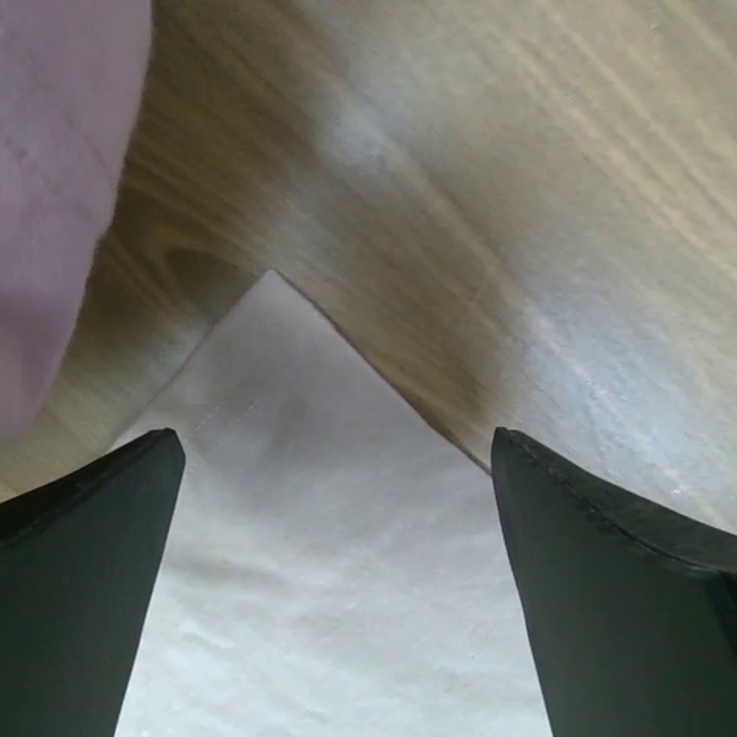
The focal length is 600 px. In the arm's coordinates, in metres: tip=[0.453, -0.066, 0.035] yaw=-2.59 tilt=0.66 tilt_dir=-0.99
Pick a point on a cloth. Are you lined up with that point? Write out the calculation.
Cloth: pixel (335, 598)
Spot straight below the gripper: (338, 425)
Gap right in the image: about -0.002 m
Gap up in the image: about -0.054 m
Image right, in the arm's axes = (cos(yaw), sin(yaw)) = (cos(-2.59), sin(-2.59)) = (-0.852, -0.524)
Image up, in the arm's axes = (-sin(yaw), cos(yaw)) = (0.524, -0.852)
Move = gap right * image right + gap up * image up = -0.002 * (-0.852, -0.524) + (-0.054) * (0.524, -0.852) = (-0.027, 0.047) m
New position = tip + move = (0.453, -0.066) + (-0.027, 0.047) = (0.426, -0.019) m
Distance to move = sqrt((-0.027)^2 + 0.047^2) = 0.054 m
Lined up (within 0.02 m)? 0.054 >= 0.02, so no
